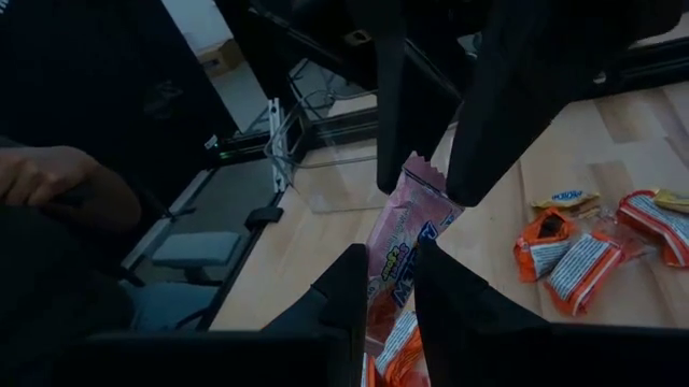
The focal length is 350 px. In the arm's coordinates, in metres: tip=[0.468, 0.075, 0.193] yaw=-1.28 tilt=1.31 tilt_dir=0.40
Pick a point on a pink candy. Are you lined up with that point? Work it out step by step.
Pink candy: pixel (404, 242)
Going straight down, the gripper lands at: (381, 254)
Error right in the picture ≈ 0.008 m
Error up in the picture ≈ 0.003 m
Picture right, in the arm's axes = (cos(yaw), sin(yaw)) = (cos(-1.28), sin(-1.28)) = (0.287, -0.958)
Picture up, in the arm's axes = (-sin(yaw), cos(yaw)) = (0.958, 0.287)
Move = error right × picture right + error up × picture up = 0.008 × (0.287, -0.958) + 0.003 × (0.958, 0.287) = (0.005, -0.007) m
New position = tip + move = (0.468, 0.075) + (0.005, -0.007) = (0.473, 0.068) m
Distance to move = √(0.005² + (-0.007)²) = 0.009 m
Lined up (within 0.02 m)? 0.009 < 0.02, so yes
